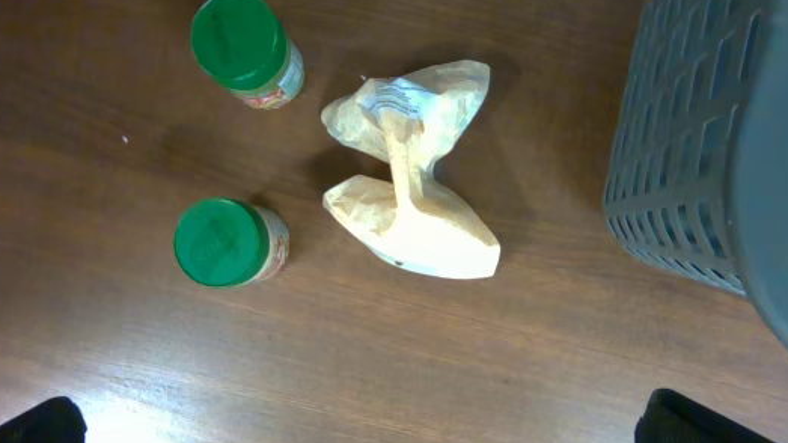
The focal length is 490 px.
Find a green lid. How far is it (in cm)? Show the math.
Pixel: (238, 38)
Edges: (204, 5), (275, 76)
Apparent size = √((275 − 204)² + (76 − 5)²) = 100 px
Physical size ≈ 7.1 cm
Depth = focal length × physical size ÷ apparent size = 490 × 7.1 ÷ 100 = 34.8 cm
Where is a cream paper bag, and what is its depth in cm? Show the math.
Pixel: (403, 121)
Edges: (403, 78), (414, 272)
Apparent size = √((414 − 403)² + (272 − 78)²) = 194 px
Physical size ≈ 15.1 cm
Depth = focal length × physical size ÷ apparent size = 490 × 15.1 ÷ 194 = 38.1 cm
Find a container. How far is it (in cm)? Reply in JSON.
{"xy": [737, 195], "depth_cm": 13.5}
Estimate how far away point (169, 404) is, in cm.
44.5
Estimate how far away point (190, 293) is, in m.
0.444
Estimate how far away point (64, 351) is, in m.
0.455
